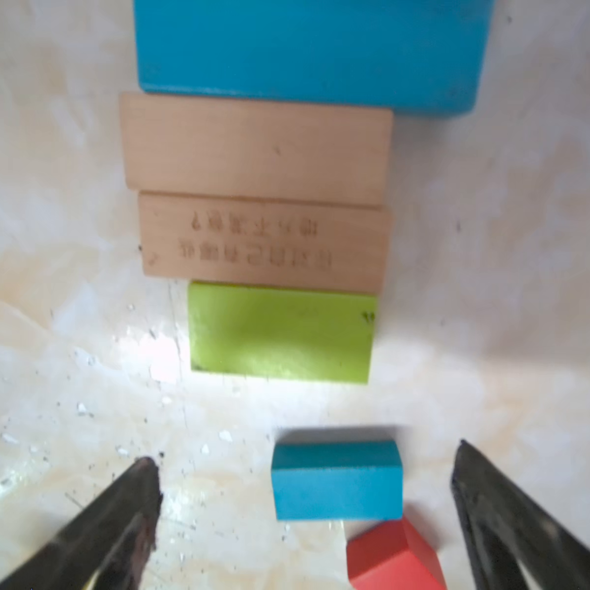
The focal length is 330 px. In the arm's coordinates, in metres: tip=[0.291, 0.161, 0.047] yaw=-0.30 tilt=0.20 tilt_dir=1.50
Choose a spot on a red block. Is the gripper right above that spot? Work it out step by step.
Red block: at (394, 559)
Where the gripper would land: (314, 397)
Gap right in the picture ≈ 0.034 m
Gap up in the picture ≈ -0.064 m
Picture right, in the arm's axes = (cos(yaw), sin(yaw)) = (cos(-0.30), sin(-0.30)) = (0.955, -0.296)
Picture up, in the arm's axes = (-sin(yaw), cos(yaw)) = (0.296, 0.955)
Move = gap right × picture right + gap up × picture up = 0.034 × (0.955, -0.296) + (-0.064) × (0.296, 0.955) = (0.014, -0.071) m
Target = tip + move = (0.291, 0.161) + (0.014, -0.071) = (0.305, 0.090) m
Length of the move = √(0.014² + (-0.071)²) = 0.072 m
Lined up (within 0.02 m)? 0.072 ≥ 0.02, so no
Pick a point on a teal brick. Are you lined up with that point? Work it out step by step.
Teal brick: at (336, 480)
Where the gripper would land: (314, 397)
Gap right in the picture ≈ 0.009 m
Gap up in the picture ≈ -0.026 m
Picture right, in the arm's axes = (cos(yaw), sin(yaw)) = (cos(-0.30), sin(-0.30)) = (0.955, -0.296)
Picture up, in the arm's axes = (-sin(yaw), cos(yaw)) = (0.296, 0.955)
Move = gap right × picture right + gap up × picture up = 0.009 × (0.955, -0.296) + (-0.026) × (0.296, 0.955) = (0.001, -0.027) m
Target = tip + move = (0.291, 0.161) + (0.001, -0.027) = (0.292, 0.134) m
Length of the move = √(0.001² + (-0.027)²) = 0.027 m
Lined up (within 0.02 m)? 0.027 ≥ 0.02, so no
